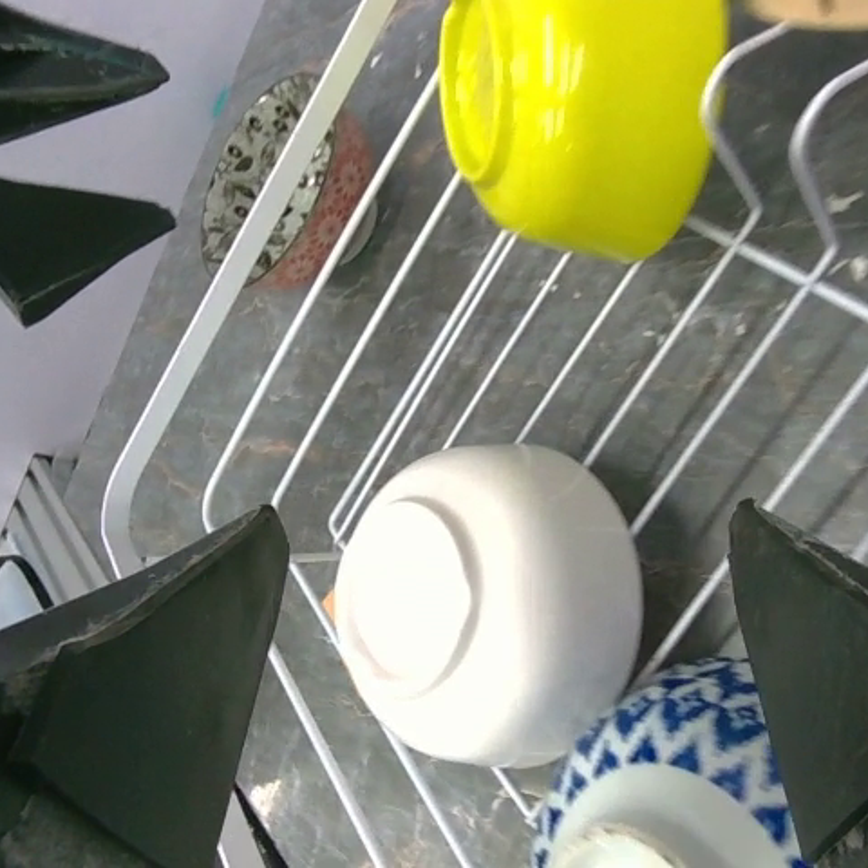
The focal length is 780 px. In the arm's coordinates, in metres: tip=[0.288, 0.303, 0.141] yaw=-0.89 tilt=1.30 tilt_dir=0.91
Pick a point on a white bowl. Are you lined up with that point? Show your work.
White bowl: pixel (487, 577)
Spot straight below the gripper: (766, 594)
Gap right in the image ≈ -0.051 m
Gap up in the image ≈ 0.002 m
Image right, in the arm's axes = (cos(yaw), sin(yaw)) = (cos(-0.89), sin(-0.89)) = (0.629, -0.777)
Image up, in the arm's axes = (-sin(yaw), cos(yaw)) = (0.777, 0.629)
Move = gap right × image right + gap up × image up = -0.051 × (0.629, -0.777) + 0.002 × (0.777, 0.629) = (-0.031, 0.041) m
Target = tip + move = (0.288, 0.303) + (-0.031, 0.041) = (0.257, 0.344) m
Length of the move = √((-0.031)² + 0.041²) = 0.051 m
Lined up (within 0.02 m)? 0.051 ≥ 0.02, so no
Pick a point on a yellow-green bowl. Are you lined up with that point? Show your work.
Yellow-green bowl: pixel (572, 82)
Spot straight below the gripper: (766, 594)
Gap right in the image ≈ 0.007 m, ignoring height (the point only appears left of the landing spot because of the viewpoint)
Gap up in the image ≈ 0.117 m
Image right, in the arm's axes = (cos(yaw), sin(yaw)) = (cos(-0.89), sin(-0.89)) = (0.629, -0.777)
Image up, in the arm's axes = (-sin(yaw), cos(yaw)) = (0.777, 0.629)
Move = gap right × image right + gap up × image up = 0.007 × (0.629, -0.777) + 0.117 × (0.777, 0.629) = (0.095, 0.068) m
Target = tip + move = (0.288, 0.303) + (0.095, 0.068) = (0.383, 0.371) m
Length of the move = √(0.095² + 0.068²) = 0.117 m
Lined up (within 0.02 m)? 0.117 ≥ 0.02, so no
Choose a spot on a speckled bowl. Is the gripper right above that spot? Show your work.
Speckled bowl: pixel (328, 194)
Spot straight below the gripper: (766, 594)
Gap right in the image ≈ -0.166 m
Gap up in the image ≈ 0.192 m
Image right, in the arm's axes = (cos(yaw), sin(yaw)) = (cos(-0.89), sin(-0.89)) = (0.629, -0.777)
Image up, in the arm's axes = (-sin(yaw), cos(yaw)) = (0.777, 0.629)
Move = gap right × image right + gap up × image up = -0.166 × (0.629, -0.777) + 0.192 × (0.777, 0.629) = (0.045, 0.250) m
Target = tip + move = (0.288, 0.303) + (0.045, 0.250) = (0.333, 0.553) m
Length of the move = √(0.045² + 0.250²) = 0.254 m
Lined up (within 0.02 m)? 0.254 ≥ 0.02, so no
